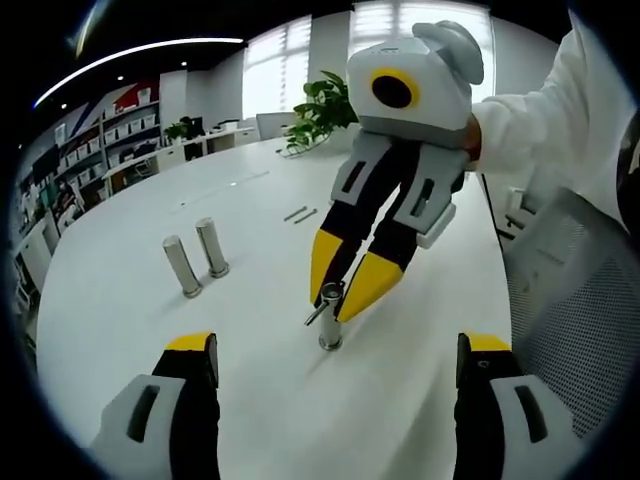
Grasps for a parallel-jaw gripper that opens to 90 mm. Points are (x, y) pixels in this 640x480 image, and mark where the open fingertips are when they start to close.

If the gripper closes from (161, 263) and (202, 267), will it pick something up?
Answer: Yes

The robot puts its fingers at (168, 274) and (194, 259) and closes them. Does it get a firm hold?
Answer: Yes

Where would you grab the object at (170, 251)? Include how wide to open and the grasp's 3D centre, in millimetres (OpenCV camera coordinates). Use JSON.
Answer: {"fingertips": [[164, 275], [198, 257]], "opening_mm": 42, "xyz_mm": [-149, 22, 168]}

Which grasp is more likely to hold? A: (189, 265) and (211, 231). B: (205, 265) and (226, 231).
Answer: B

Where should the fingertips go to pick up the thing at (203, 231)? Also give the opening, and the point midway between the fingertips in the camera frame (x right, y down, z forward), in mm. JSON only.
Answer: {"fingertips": [[194, 254], [229, 241]], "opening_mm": 42, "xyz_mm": [-128, 4, 197]}

